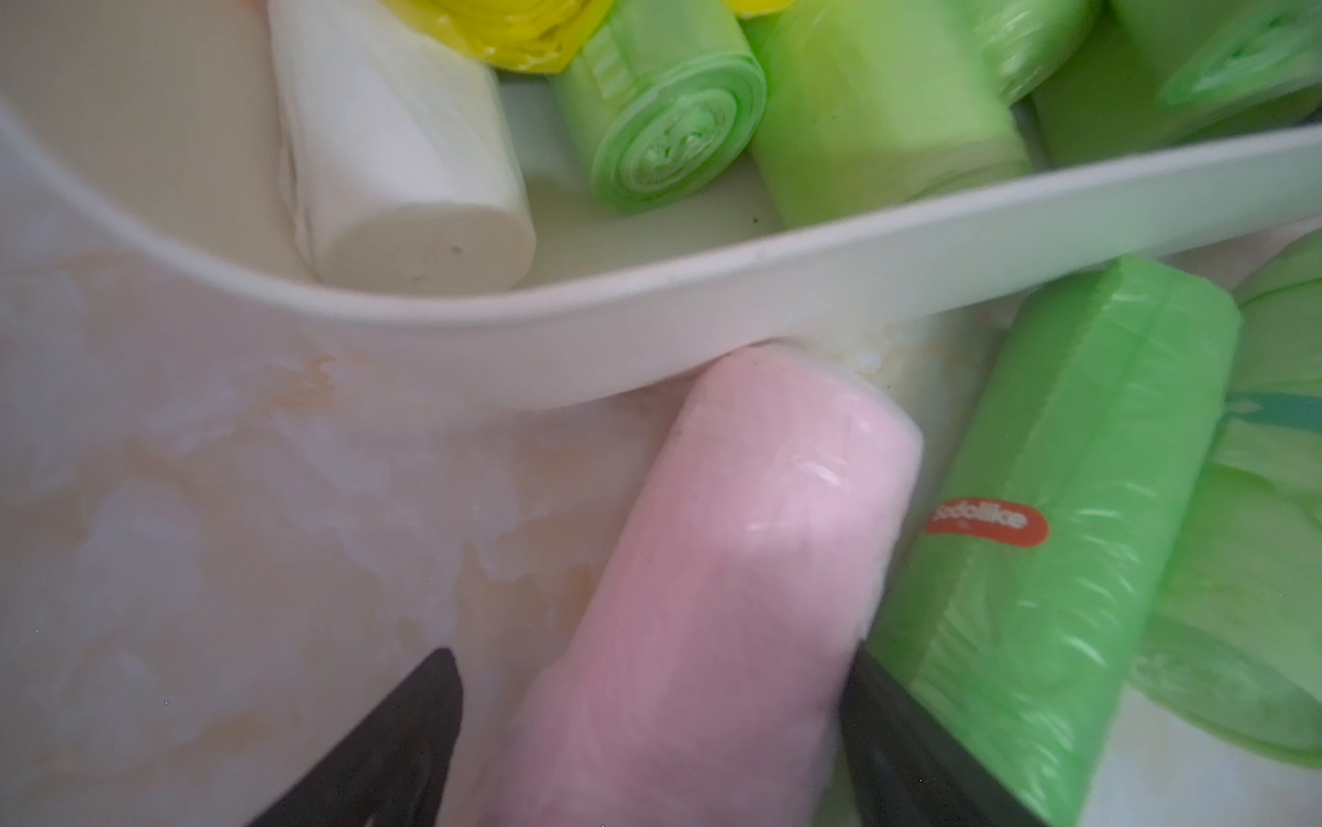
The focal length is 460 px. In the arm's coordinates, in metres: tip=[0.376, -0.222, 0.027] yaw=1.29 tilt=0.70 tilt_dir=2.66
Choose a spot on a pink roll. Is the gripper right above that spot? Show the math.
Pink roll: pixel (715, 573)
Spot straight below the gripper: (647, 673)
Gap right in the image ≈ 0.008 m
Gap up in the image ≈ 0.021 m
Image right, in the arm's axes = (cos(yaw), sin(yaw)) = (cos(1.29), sin(1.29)) = (0.277, 0.961)
Image up, in the arm's axes = (-sin(yaw), cos(yaw)) = (-0.961, 0.277)
Move = gap right × image right + gap up × image up = 0.008 × (0.277, 0.961) + 0.021 × (-0.961, 0.277) = (-0.018, 0.014) m
New position = tip + move = (0.376, -0.222) + (-0.018, 0.014) = (0.358, -0.208) m
Distance to move = √((-0.018)² + 0.014²) = 0.023 m
Lined up (within 0.02 m)? 0.023 ≥ 0.02, so no
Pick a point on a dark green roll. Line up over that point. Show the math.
Dark green roll: pixel (1059, 573)
Spot straight below the gripper: (647, 673)
Gap right in the image ≈ 0.079 m
Gap up in the image ≈ 0.019 m
Image right, in the arm's axes = (cos(yaw), sin(yaw)) = (cos(1.29), sin(1.29)) = (0.277, 0.961)
Image up, in the arm's axes = (-sin(yaw), cos(yaw)) = (-0.961, 0.277)
Move = gap right × image right + gap up × image up = 0.079 × (0.277, 0.961) + 0.019 × (-0.961, 0.277) = (0.004, 0.081) m
New position = tip + move = (0.376, -0.222) + (0.004, 0.081) = (0.380, -0.141) m
Distance to move = √(0.004² + 0.081²) = 0.081 m
Lined up already (within 0.02 m)? 0.081 ≥ 0.02, so no
